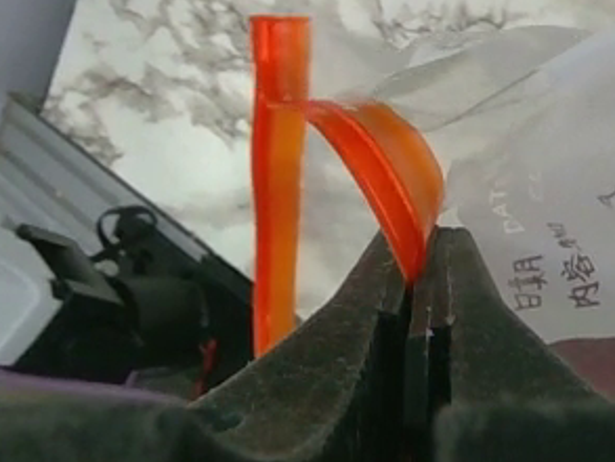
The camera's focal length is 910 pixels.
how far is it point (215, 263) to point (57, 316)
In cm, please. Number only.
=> 13.5
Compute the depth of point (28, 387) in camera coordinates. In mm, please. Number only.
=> 560
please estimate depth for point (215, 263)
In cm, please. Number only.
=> 65.6
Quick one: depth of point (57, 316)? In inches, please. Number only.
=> 21.5
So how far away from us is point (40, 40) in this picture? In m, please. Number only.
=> 0.817
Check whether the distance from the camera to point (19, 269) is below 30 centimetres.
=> No
